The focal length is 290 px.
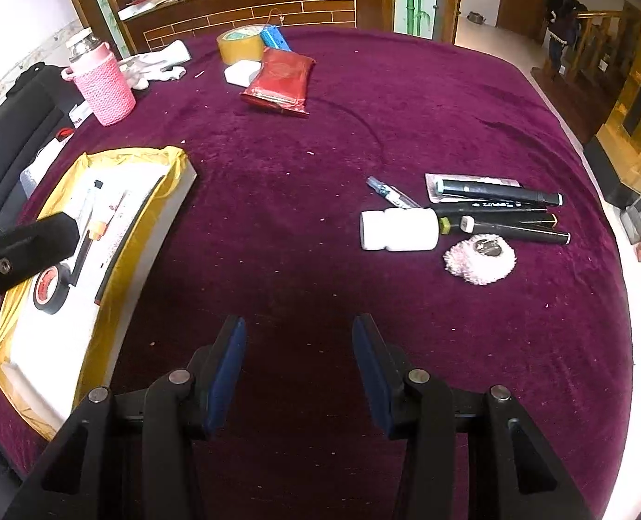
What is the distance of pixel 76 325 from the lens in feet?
0.642

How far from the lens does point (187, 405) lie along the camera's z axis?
6.5cm

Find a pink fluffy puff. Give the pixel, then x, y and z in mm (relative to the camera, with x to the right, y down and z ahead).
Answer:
(480,261), at (119, 2, 189)

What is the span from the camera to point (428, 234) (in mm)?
206

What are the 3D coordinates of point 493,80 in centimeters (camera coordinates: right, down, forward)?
(31.9, -31.3, 36.8)

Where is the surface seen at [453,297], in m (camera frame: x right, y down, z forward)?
(0.106, 0.030, 0.209)

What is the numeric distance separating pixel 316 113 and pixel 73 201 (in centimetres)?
33.2

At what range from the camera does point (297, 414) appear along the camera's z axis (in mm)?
176

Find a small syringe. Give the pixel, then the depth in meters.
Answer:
(390, 193), 0.247 meters

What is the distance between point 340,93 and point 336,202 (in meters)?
0.194

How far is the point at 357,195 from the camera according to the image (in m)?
0.256

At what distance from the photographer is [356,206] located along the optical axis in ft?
0.823

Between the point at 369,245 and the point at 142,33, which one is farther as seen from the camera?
the point at 142,33

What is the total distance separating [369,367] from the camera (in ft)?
0.299

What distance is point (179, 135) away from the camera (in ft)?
1.032

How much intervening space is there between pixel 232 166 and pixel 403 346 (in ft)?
0.780

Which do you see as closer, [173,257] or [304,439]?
[304,439]

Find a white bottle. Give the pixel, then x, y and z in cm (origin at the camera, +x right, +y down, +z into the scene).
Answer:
[398, 230], at (5.9, -2.2, 20.8)

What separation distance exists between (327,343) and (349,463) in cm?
9.0

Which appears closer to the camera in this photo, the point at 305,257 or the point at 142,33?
the point at 305,257
